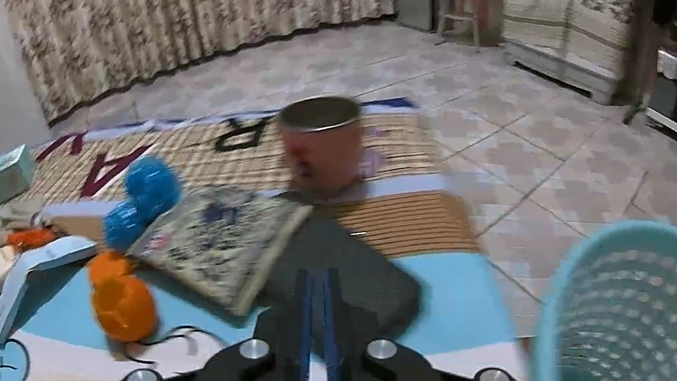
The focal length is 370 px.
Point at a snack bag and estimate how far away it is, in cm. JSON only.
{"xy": [218, 245], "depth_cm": 25.7}
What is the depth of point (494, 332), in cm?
20.2
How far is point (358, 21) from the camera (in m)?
2.872
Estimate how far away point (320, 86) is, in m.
1.774
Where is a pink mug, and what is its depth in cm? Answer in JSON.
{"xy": [322, 150], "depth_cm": 29.4}
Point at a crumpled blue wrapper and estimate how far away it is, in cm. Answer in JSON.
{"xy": [142, 191], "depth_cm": 29.8}
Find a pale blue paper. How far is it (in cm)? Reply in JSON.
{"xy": [21, 275], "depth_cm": 23.2}
